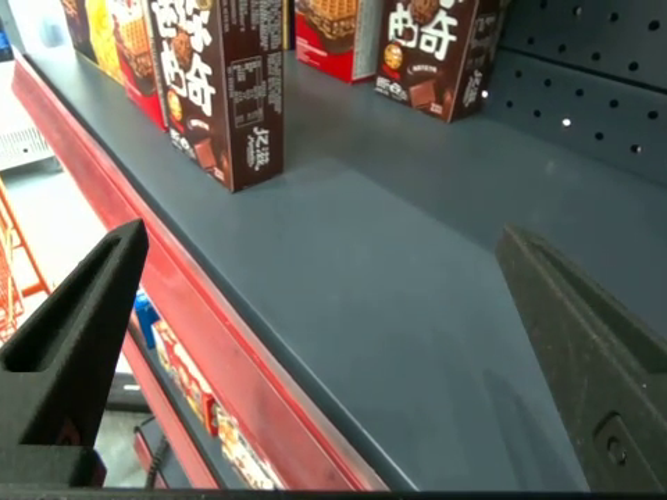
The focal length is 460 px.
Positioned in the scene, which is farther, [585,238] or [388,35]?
[388,35]

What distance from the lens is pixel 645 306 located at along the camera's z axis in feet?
0.84

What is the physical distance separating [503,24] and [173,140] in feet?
0.99

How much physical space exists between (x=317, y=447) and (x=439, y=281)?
119 mm

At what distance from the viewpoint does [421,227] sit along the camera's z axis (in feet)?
0.98

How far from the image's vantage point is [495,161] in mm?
364

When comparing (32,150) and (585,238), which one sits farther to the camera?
(32,150)

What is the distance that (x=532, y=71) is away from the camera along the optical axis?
0.41m

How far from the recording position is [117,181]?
0.32 metres

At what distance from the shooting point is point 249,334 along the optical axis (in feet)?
0.74

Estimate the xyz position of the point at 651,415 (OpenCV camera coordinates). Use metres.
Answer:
(0.049, 0.026, 0.074)

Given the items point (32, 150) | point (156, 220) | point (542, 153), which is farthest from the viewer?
point (32, 150)

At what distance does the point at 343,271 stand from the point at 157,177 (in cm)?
16.2

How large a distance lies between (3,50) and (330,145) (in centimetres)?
175.7

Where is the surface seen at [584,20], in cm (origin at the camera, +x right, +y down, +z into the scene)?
(19.1, -17.6, 36.2)

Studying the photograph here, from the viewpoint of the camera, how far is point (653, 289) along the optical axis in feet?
0.87

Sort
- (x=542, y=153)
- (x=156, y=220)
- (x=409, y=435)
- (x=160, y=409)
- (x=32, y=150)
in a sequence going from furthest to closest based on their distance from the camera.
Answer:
(x=32, y=150) → (x=160, y=409) → (x=542, y=153) → (x=156, y=220) → (x=409, y=435)

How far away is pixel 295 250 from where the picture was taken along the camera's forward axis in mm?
278

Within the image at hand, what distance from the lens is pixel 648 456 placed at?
7.4 centimetres

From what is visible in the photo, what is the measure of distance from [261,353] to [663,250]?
0.820ft

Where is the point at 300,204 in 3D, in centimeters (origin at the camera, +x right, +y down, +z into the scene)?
(-2.3, -3.1, 31.2)

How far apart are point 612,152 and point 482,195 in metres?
0.14

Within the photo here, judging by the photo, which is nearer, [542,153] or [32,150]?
[542,153]
